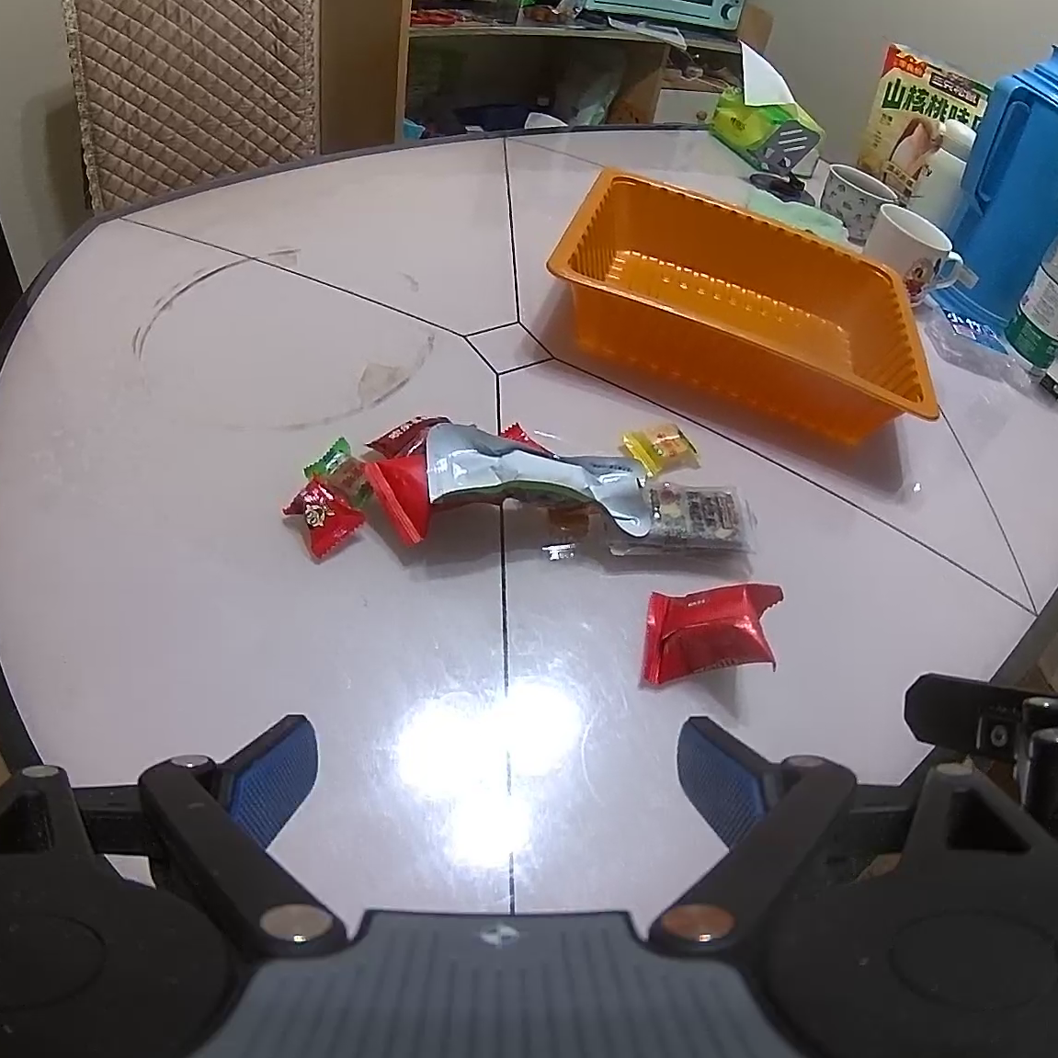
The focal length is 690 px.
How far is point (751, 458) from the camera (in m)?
0.416
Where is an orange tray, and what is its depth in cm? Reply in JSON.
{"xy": [763, 315], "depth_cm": 51.8}
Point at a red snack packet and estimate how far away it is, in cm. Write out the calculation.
Location: (701, 631)
Opposite edges: (707, 590), (715, 667)
Apparent size = √((715 - 707)² + (667 - 590)²) = 77 px
Real size ≈ 3.6 cm
Depth = focal length · real size / apparent size = 690 · 3.6 / 77 = 32.3 cm
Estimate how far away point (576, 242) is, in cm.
42.0
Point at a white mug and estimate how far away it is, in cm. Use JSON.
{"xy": [906, 241], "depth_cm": 51.3}
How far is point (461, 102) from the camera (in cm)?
133.0
